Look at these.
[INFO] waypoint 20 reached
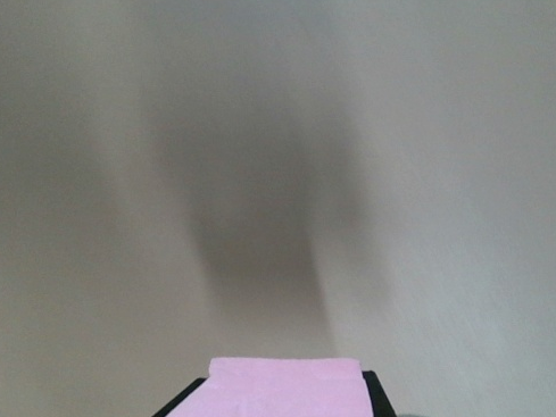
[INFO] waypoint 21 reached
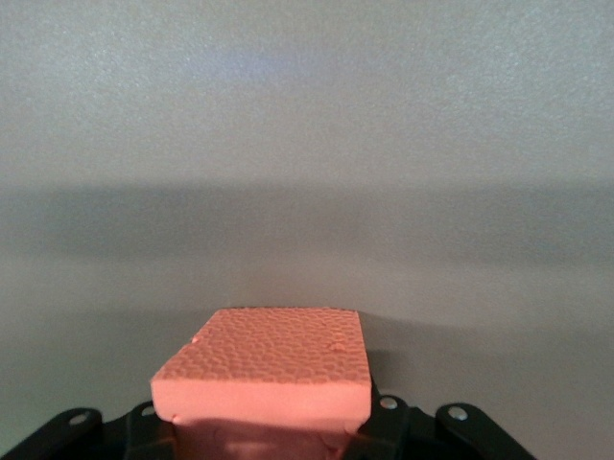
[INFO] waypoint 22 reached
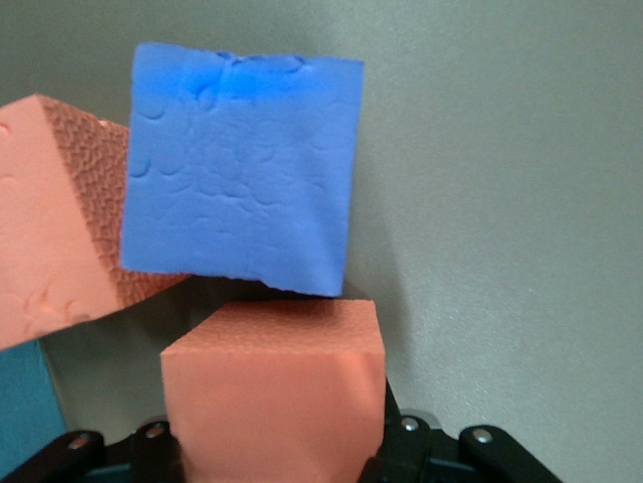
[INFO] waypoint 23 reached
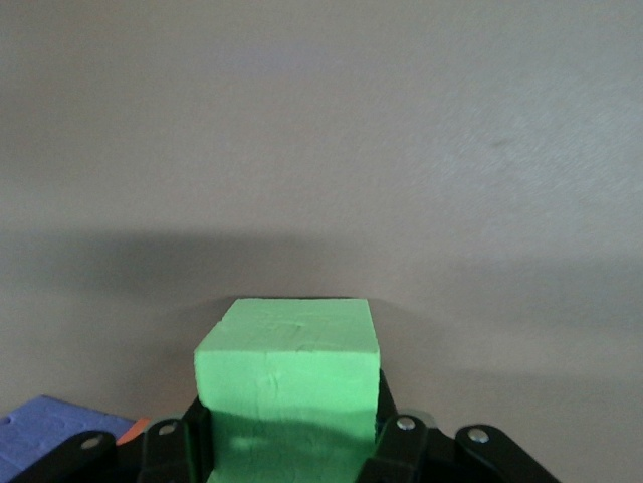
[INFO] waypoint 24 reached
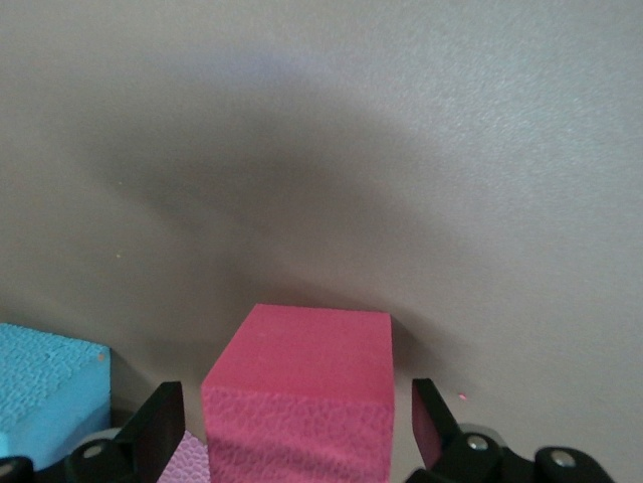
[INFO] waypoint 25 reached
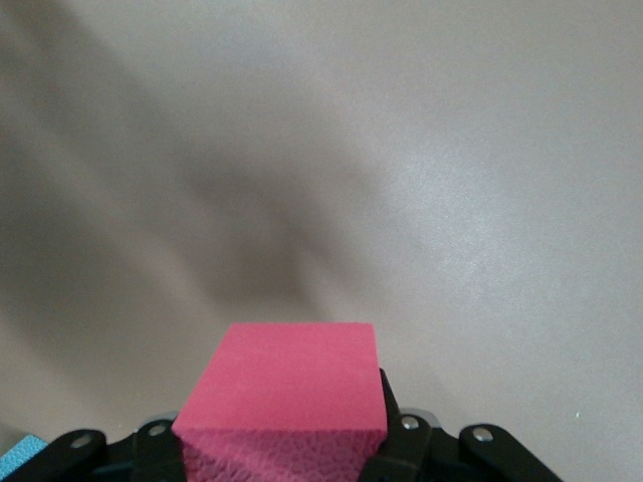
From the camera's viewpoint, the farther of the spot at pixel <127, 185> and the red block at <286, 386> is the spot at pixel <127, 185>.
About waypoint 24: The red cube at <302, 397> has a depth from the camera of 11 centimeters.
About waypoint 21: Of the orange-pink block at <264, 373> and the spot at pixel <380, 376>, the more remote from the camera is the spot at pixel <380, 376>.
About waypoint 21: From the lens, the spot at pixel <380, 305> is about 15 centimeters away.
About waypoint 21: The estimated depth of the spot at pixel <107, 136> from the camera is 15 centimeters.
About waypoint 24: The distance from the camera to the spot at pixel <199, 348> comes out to 18 centimeters.
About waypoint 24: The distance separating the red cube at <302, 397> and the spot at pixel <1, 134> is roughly 17 centimeters.
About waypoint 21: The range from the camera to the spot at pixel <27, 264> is 17 centimeters.
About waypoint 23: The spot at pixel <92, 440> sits 10 centimeters from the camera.
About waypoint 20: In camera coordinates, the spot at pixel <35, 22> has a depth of 32 centimeters.
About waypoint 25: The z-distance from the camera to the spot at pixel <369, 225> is 26 centimeters.
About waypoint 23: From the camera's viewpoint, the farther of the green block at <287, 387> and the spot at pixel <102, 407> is the spot at pixel <102, 407>.
